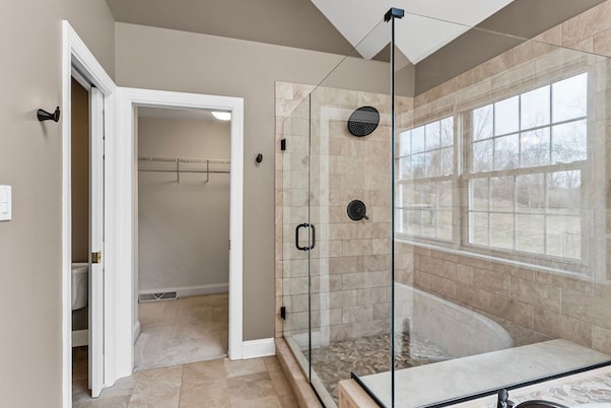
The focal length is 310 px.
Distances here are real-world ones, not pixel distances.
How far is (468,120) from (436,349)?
5.23 ft

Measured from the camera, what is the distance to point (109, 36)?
212cm

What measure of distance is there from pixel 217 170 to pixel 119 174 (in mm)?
2136

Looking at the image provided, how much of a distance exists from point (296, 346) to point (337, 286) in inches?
22.1

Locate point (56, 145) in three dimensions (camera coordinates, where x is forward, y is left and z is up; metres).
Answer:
(1.38, 1.10, 0.26)

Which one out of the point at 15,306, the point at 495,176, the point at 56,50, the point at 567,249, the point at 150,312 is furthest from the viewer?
the point at 150,312

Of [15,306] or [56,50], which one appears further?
[56,50]

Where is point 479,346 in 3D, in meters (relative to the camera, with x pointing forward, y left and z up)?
(1.97, -1.08, -0.89)

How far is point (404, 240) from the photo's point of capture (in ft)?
7.18

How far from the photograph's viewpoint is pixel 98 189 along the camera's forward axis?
2.08 meters

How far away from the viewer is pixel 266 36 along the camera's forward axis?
2.49 m

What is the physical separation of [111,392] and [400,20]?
268cm

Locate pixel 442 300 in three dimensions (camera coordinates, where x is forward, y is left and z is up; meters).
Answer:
(2.35, -1.01, -0.72)

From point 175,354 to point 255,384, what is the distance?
0.81 metres

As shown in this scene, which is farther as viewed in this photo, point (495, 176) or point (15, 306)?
point (495, 176)

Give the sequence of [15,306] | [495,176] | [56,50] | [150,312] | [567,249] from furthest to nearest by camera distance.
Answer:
[150,312]
[495,176]
[567,249]
[56,50]
[15,306]

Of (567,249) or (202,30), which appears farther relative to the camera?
(202,30)

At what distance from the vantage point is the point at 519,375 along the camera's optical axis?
148cm

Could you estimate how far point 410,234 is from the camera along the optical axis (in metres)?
2.33

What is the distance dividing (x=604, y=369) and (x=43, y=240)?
8.47ft

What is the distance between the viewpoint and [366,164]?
6.82ft

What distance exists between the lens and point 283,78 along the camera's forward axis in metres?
2.62

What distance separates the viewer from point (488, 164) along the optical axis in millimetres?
2200
